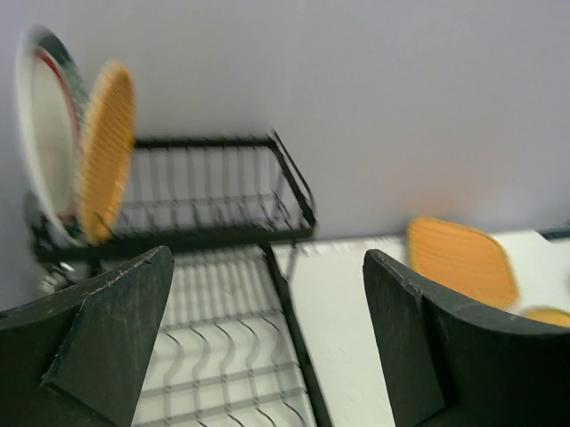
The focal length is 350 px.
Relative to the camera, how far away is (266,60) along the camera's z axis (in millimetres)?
437

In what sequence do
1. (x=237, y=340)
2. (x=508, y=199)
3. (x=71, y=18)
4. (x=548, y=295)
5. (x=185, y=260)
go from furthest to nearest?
(x=508, y=199), (x=548, y=295), (x=185, y=260), (x=237, y=340), (x=71, y=18)

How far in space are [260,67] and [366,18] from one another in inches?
5.62

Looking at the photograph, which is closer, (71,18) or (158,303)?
(158,303)

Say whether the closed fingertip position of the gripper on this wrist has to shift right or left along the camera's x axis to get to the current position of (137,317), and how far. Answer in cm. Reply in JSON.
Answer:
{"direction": "left", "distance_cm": 4.1}

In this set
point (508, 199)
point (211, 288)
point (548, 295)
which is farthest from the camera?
point (508, 199)

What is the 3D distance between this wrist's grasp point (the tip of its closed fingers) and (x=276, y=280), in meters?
0.416

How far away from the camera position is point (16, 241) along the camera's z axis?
488mm

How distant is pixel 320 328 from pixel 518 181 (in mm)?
520

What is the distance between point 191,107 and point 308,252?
340 millimetres

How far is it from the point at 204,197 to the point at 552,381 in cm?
53.4

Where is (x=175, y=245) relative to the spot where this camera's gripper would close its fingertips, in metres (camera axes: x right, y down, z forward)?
(-0.099, 0.013, 0.204)

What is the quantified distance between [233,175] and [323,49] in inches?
8.69

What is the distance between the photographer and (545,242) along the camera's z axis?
773 mm

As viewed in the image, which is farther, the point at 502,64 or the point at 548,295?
the point at 548,295

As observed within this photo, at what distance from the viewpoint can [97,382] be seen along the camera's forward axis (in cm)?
9.1

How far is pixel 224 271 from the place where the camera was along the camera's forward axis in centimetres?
59.4

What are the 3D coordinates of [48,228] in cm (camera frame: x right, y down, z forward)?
(-21.1, 1.1, 31.8)

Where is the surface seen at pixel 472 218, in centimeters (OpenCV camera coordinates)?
(42.6, 0.4, 76.2)

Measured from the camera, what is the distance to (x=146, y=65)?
406 millimetres

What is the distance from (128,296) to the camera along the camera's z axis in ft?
0.358

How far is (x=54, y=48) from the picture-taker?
331 millimetres

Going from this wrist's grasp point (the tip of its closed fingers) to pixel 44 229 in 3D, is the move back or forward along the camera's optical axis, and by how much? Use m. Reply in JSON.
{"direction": "forward", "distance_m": 0.164}

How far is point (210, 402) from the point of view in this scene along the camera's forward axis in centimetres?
42.9

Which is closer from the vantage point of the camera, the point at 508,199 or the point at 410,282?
the point at 410,282

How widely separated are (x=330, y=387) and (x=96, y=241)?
355 mm

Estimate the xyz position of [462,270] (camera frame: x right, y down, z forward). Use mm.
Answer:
(351, 103, 661)
